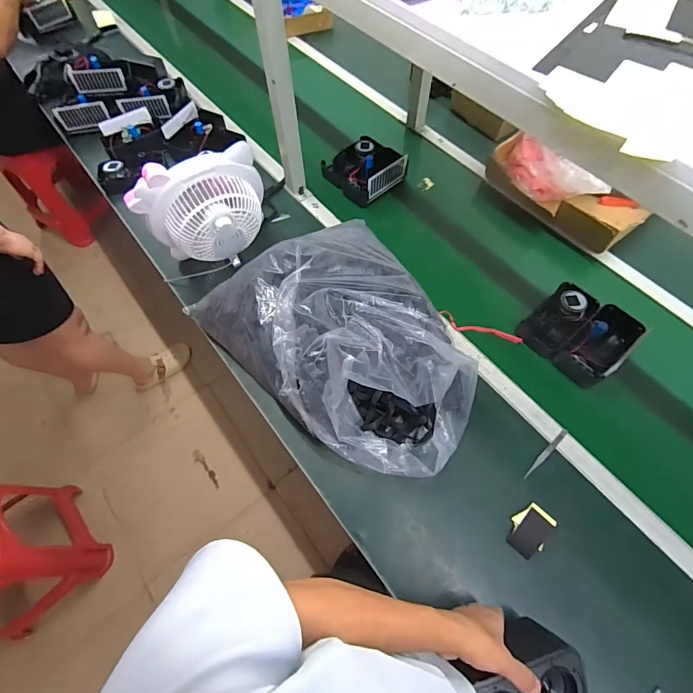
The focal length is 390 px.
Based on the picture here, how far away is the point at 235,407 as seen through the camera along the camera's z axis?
5.096 ft

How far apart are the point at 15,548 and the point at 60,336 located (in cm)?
58.5

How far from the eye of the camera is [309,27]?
4.554 ft

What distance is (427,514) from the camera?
0.709 m

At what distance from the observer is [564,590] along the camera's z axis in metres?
0.632

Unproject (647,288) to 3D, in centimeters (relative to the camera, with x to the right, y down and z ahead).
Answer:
(70.5, -13.6, 91.7)

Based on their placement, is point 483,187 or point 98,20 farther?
point 98,20

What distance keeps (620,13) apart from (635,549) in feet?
2.547

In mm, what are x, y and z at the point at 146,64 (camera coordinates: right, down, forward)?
(-629, -889, 1237)

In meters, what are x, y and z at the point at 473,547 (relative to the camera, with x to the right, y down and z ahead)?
(0.221, 0.350, 0.684)

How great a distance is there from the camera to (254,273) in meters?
0.793

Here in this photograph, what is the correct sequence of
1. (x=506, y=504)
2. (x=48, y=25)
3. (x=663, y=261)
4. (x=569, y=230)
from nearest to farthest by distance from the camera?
(x=506, y=504) → (x=663, y=261) → (x=569, y=230) → (x=48, y=25)

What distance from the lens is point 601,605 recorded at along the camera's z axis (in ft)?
2.034

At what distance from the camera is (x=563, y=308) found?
0.854 meters

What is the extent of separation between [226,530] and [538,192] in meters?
1.450

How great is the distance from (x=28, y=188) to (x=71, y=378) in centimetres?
82.2

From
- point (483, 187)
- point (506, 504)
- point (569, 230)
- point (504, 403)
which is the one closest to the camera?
point (506, 504)

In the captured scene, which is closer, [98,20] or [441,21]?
[441,21]

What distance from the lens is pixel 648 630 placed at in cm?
60.7

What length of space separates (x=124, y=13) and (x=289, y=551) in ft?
8.126

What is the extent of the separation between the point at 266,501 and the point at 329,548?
0.277 m

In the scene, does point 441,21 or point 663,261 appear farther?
point 663,261

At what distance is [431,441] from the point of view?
74.8 cm
